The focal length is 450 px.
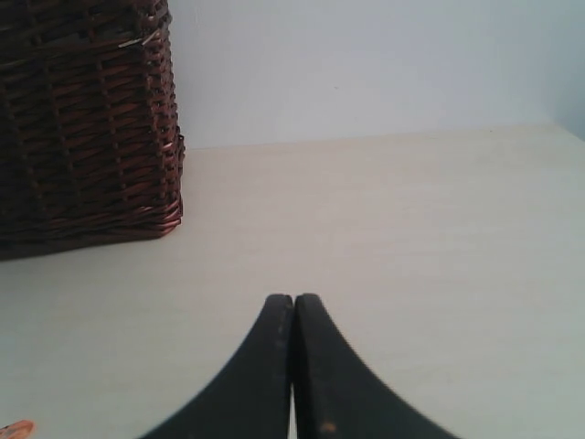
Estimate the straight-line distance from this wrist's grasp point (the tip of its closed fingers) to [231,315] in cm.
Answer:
27.1

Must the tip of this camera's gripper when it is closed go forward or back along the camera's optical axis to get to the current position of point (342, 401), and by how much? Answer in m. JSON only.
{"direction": "back", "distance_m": 0.050}

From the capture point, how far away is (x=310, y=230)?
478 mm

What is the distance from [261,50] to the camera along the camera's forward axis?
1.977 feet

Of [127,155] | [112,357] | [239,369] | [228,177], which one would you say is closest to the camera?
[239,369]

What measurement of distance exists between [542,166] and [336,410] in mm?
594

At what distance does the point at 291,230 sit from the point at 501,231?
0.700ft

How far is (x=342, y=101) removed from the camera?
0.648m

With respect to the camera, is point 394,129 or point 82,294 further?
point 394,129

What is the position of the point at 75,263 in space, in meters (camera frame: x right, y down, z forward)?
(-0.214, 0.062, 0.451)

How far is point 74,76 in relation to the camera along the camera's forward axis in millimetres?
387

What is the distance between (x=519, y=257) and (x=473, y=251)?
40mm

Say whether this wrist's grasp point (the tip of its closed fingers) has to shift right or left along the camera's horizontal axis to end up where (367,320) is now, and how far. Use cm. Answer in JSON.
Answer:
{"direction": "right", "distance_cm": 6.3}

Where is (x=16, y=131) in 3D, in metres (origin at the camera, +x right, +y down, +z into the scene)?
(-0.240, -0.062, 0.399)

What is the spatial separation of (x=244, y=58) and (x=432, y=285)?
15.26 inches

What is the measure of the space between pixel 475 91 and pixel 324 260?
38.2 centimetres

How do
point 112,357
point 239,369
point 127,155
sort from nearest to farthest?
point 239,369 → point 112,357 → point 127,155

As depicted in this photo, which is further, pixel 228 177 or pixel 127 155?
pixel 228 177

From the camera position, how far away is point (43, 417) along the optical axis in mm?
307

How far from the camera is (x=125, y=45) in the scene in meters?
0.385

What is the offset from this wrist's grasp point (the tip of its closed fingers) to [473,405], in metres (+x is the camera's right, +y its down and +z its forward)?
(0.120, 0.102, 0.179)

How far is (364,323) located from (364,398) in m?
0.304

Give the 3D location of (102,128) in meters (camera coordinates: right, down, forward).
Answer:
(-0.173, -0.067, 0.418)

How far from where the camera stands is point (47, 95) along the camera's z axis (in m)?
0.390

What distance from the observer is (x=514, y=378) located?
315mm

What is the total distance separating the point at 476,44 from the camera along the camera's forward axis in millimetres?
611

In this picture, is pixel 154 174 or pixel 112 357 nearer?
pixel 112 357
